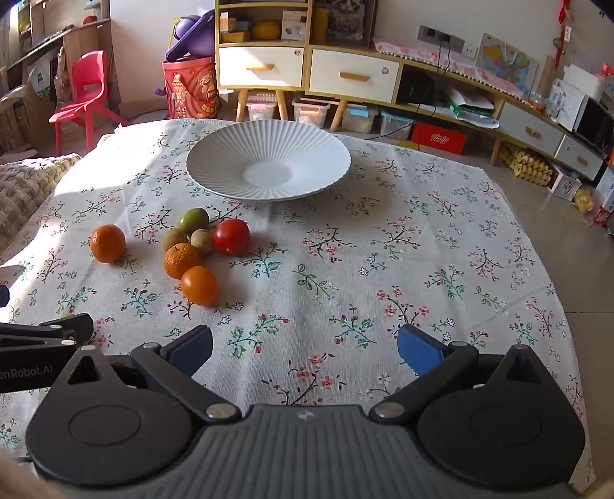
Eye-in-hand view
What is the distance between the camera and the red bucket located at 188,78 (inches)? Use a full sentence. The depth of the red bucket located at 188,78 is 40 inches.
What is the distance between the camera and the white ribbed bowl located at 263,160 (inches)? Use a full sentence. The depth of the white ribbed bowl located at 263,160 is 15 inches.
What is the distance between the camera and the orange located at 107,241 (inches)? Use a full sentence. The depth of the orange located at 107,241 is 9 inches.
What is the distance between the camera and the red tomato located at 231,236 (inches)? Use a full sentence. The depth of the red tomato located at 231,236 is 10 inches.
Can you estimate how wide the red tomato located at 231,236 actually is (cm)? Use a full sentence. Side to side, the width of the red tomato located at 231,236 is about 4 centimetres.
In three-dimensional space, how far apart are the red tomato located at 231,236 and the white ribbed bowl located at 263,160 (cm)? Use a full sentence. The 3D distance between the red tomato located at 231,236 and the white ribbed bowl located at 263,160 comes to 17 centimetres.
